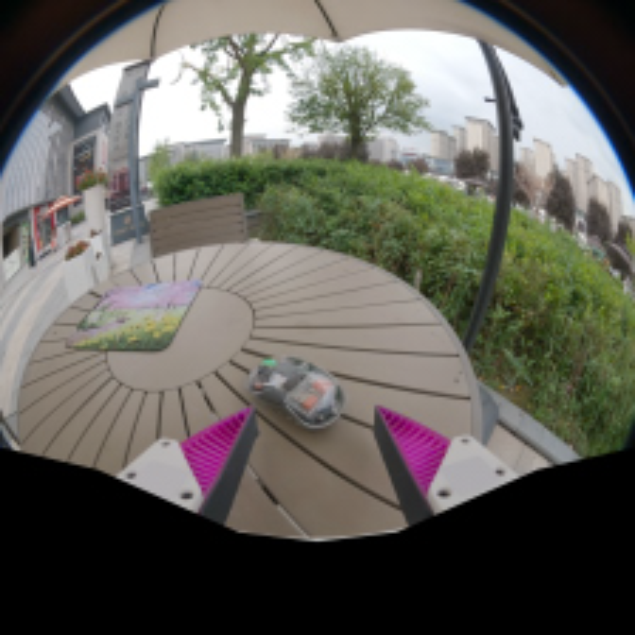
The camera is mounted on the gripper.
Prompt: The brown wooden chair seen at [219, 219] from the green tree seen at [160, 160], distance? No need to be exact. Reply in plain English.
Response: Measured in 3D, the distance from the brown wooden chair seen at [219, 219] to the green tree seen at [160, 160] is 4425 mm.

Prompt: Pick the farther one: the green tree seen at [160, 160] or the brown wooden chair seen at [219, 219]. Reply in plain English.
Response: Of the green tree seen at [160, 160] and the brown wooden chair seen at [219, 219], the camera is farther from the green tree.

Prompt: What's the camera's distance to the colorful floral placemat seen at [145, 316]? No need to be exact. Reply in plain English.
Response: The colorful floral placemat seen at [145, 316] lies at roughly 353 mm from the camera.

